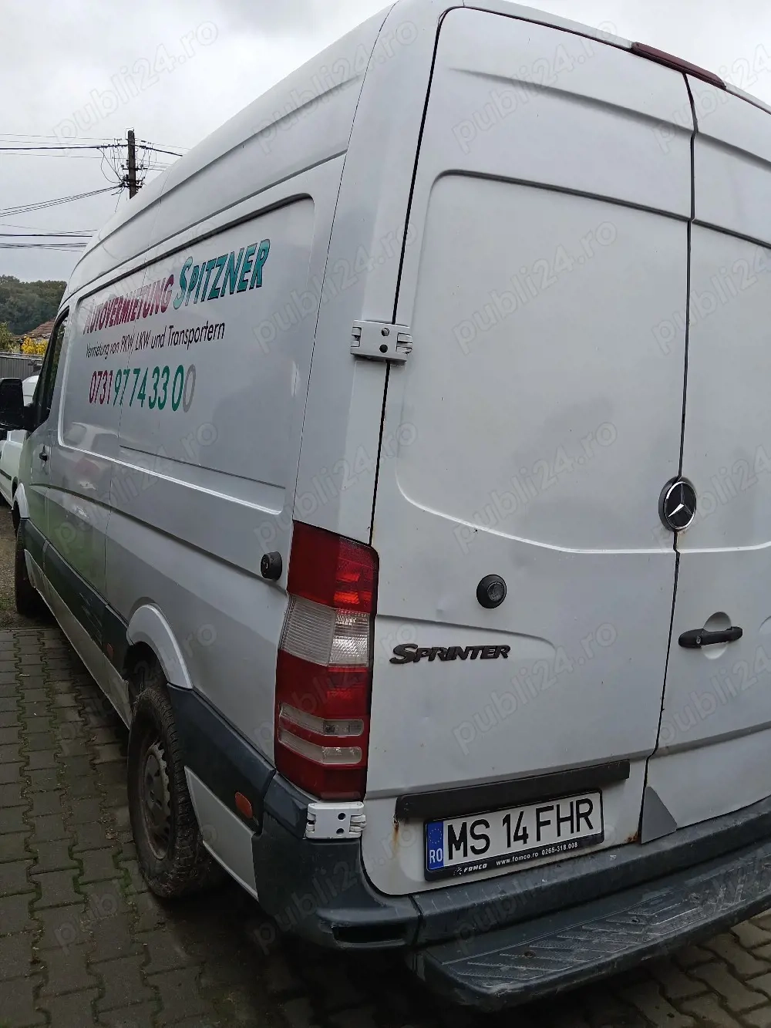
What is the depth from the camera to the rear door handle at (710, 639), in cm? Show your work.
Edge pixels: (678, 642), (742, 631)
Actual span parallel to the image plane ≈ 17.7 cm
Span in the image = sqrt((742 - 678)^2 + (642 - 631)^2) = 65 px
Focal length ≈ 800 px
Distance = focal length * actual span / span in the image = 800 * 17.7 / 65 = 217.8 cm
